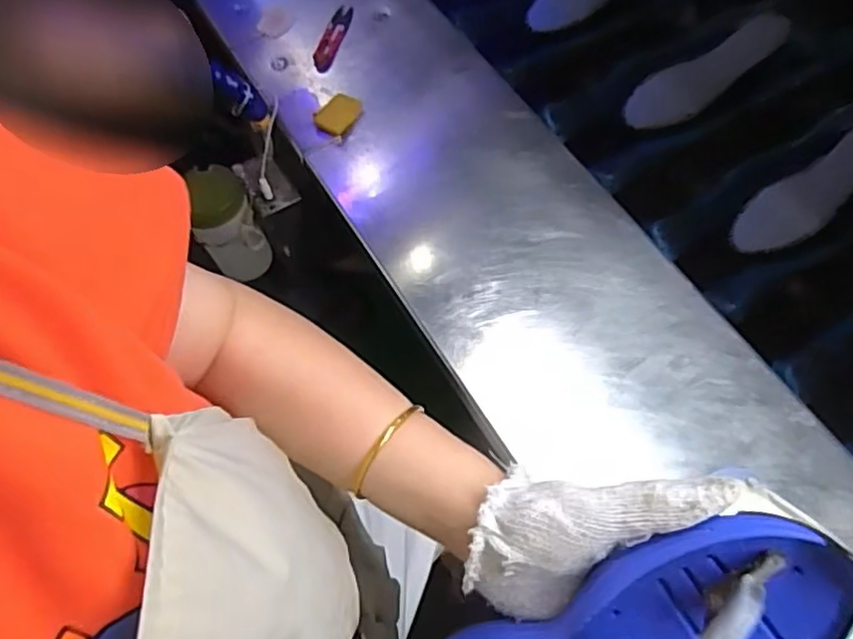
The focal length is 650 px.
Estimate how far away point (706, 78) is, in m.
0.724
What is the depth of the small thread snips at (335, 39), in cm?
75.5
